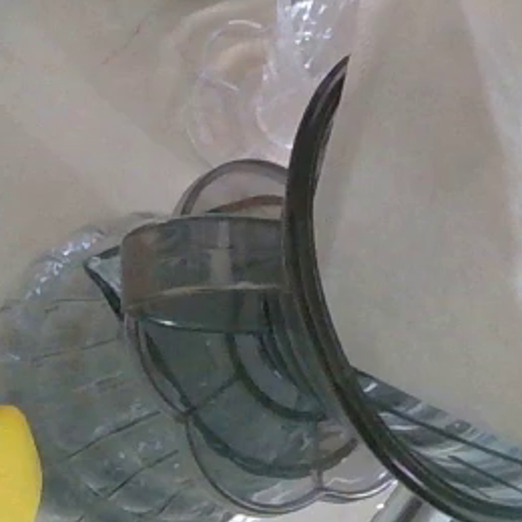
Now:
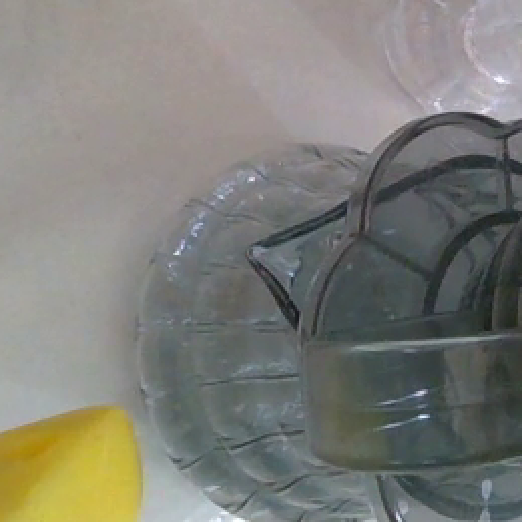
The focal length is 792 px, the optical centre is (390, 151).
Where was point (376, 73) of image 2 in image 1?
[181, 149]
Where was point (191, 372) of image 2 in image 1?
[29, 411]
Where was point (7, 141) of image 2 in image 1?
out of view
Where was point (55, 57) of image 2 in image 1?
out of view
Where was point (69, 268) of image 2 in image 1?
out of view
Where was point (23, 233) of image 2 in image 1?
out of view
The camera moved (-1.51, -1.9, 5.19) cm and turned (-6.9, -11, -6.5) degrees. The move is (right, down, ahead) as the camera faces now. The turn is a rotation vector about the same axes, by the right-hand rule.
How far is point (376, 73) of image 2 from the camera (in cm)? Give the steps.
In image 1: (181, 149)
Lens distortion: small
Without the rotation = (181, 149) rotated by (6.9, 11, 6.5) degrees = (343, 40)
Shift in x = 343 − 376 = -33 px
Pixels from centre = 343 − 390 = -47 px
Depth = (focal length × move right − pixels from centre × move ahead) / shift = (792 × (-1.51) − (-47) × 5.19) / (-33) = (-1195.92 − (-243.93)) / (-33) = -951.99 / (-33) = 28.8 cm
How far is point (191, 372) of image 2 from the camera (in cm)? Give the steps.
In image 1: (29, 411)
Lens distortion: small
Without the rotation = (29, 411) rotated by (6.9, 11, 6.5) degrees = (188, 265)
Shift in y = 265 − 372 = -107 px
Pixels from centre = 265 − 151 = 114 px
Depth = (focal length × move down − pixels from centre × move ahead) / shift = (792 × (-1.9) − 114 × 5.19) / (-107) = (-1504.8 − 591.66) / (-107) = -2096.46 / (-107) = 19.6 cm
